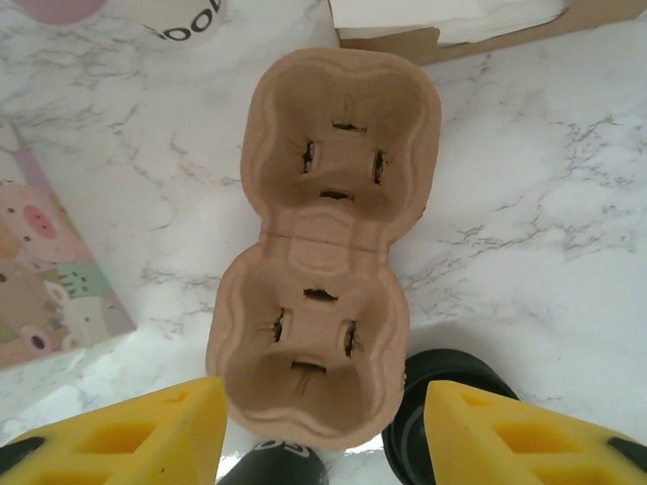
For this image, determine the depth of pixel (548, 233). Use centimeters.
It's roughly 27.3 centimeters from the lens.
Pixel (458, 274) is it farther from camera than pixel (454, 369)? Write 1 for yes and 0 for no.
1
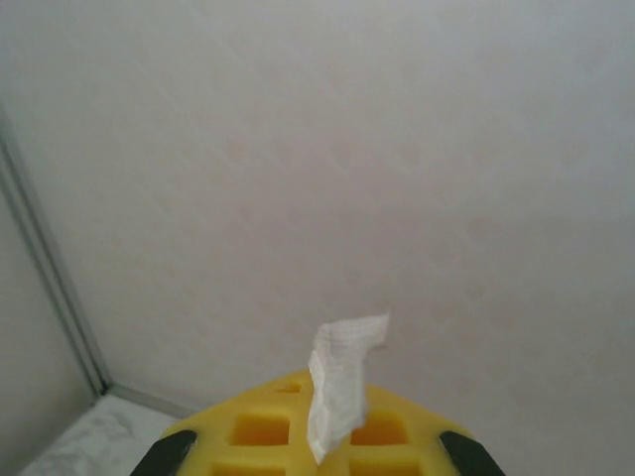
For this image, determine the depth of pixel (531, 225). Use centimeters.
It's roughly 35.1 centimeters from the lens.
Pixel (232, 65) is it farther from camera than pixel (577, 21)? Write 1 for yes and 0 for no.
1
